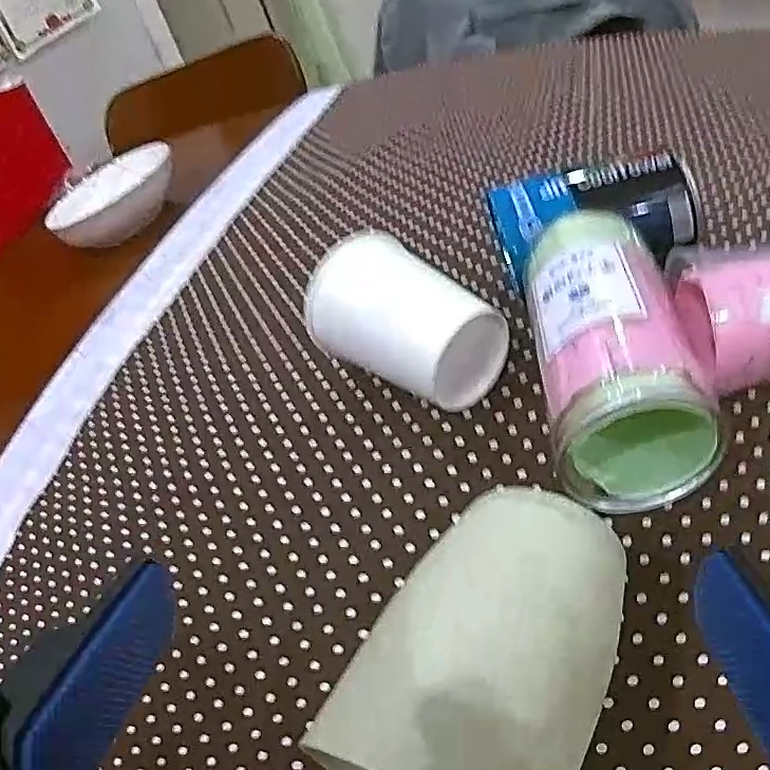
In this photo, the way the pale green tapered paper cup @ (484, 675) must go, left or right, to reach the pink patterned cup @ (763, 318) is right.
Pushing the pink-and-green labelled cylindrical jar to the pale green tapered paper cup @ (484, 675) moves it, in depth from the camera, closer
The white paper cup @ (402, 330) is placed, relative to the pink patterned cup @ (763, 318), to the left in this shot.
